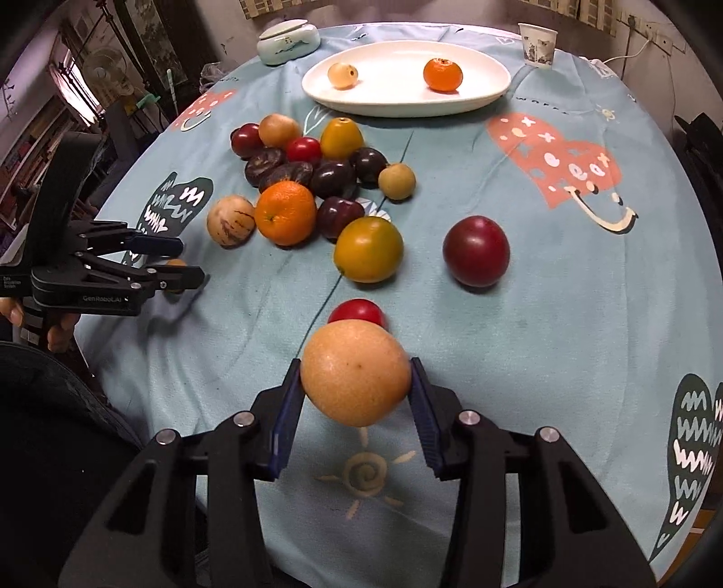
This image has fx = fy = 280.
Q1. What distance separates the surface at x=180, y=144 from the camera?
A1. 32.6 cm

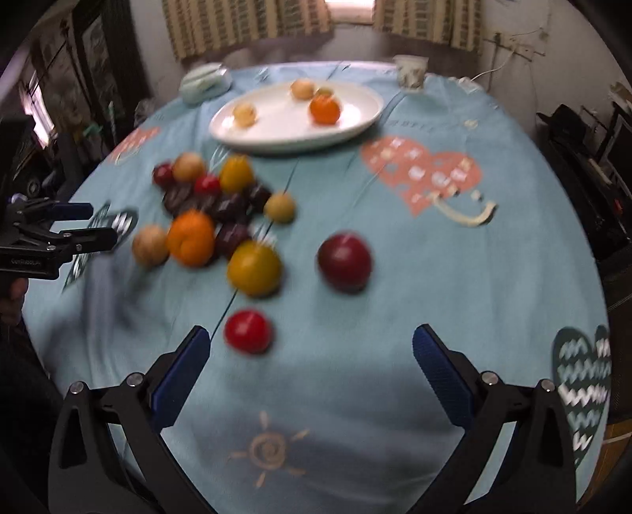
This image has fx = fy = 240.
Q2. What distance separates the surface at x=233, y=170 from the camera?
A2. 21.6 cm

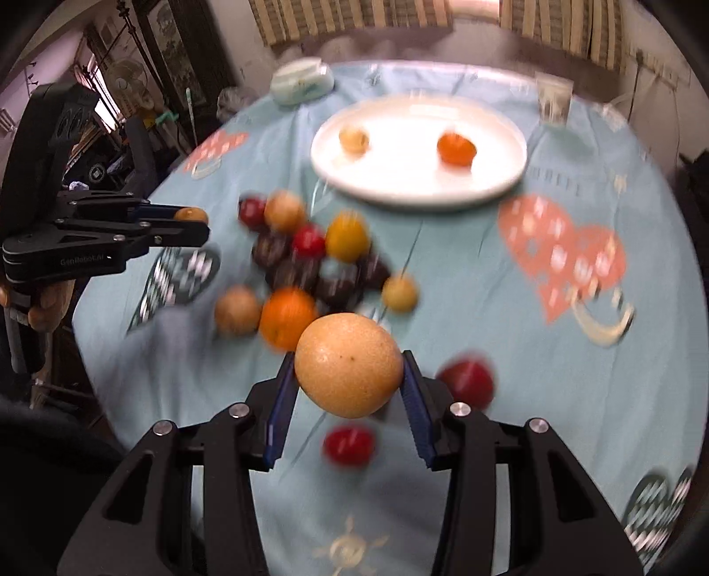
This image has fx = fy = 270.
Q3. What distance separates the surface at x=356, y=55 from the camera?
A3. 88.1 cm

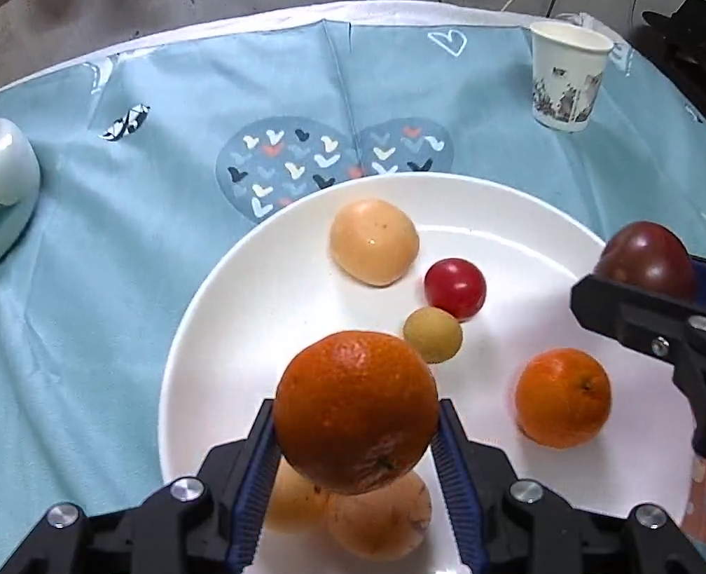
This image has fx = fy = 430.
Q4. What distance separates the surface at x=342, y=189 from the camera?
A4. 22.4 cm

